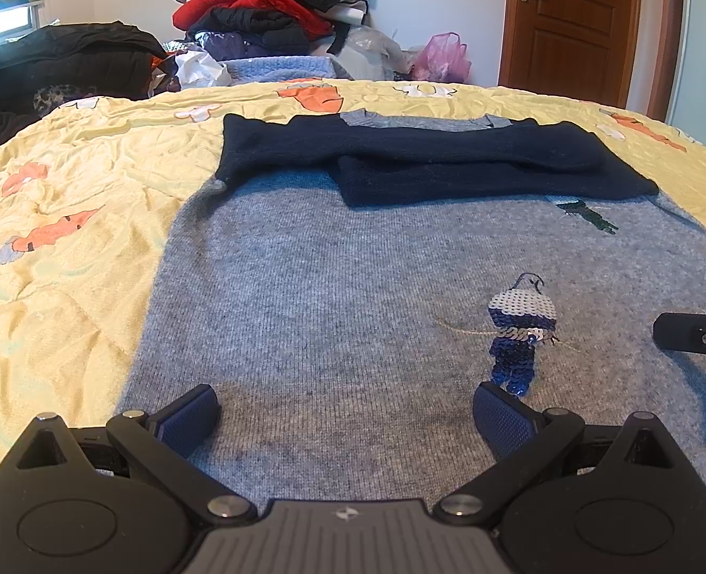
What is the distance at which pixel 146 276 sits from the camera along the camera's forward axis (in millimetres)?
201

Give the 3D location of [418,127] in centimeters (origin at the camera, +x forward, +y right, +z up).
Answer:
(40.3, 7.1, 17.3)

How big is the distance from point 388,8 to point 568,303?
7.557 feet

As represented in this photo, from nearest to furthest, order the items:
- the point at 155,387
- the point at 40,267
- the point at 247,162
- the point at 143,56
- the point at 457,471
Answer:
1. the point at 457,471
2. the point at 155,387
3. the point at 40,267
4. the point at 247,162
5. the point at 143,56

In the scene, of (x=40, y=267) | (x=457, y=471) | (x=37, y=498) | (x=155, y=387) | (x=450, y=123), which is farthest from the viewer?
(x=450, y=123)

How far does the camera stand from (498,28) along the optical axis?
1.84 metres

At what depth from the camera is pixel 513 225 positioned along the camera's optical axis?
0.24 meters

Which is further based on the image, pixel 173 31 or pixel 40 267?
pixel 173 31

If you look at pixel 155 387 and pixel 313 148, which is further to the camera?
pixel 313 148

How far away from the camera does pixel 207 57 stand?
703 millimetres

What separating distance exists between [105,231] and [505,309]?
25.2 centimetres

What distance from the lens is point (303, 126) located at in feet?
1.26

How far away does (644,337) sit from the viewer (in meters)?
0.16

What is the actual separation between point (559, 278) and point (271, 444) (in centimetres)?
17.1

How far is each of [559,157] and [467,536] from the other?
14.33 inches

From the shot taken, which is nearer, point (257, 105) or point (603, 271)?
point (603, 271)

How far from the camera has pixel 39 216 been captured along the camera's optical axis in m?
0.26

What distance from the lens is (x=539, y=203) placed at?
0.890 ft

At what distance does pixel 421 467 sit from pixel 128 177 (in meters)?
0.34

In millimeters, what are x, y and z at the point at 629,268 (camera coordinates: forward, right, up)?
(209, 177, 13)

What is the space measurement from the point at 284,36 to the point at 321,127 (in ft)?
4.43

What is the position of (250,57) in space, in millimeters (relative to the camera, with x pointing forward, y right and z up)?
(1366, -407, 922)

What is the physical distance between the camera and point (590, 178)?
306mm
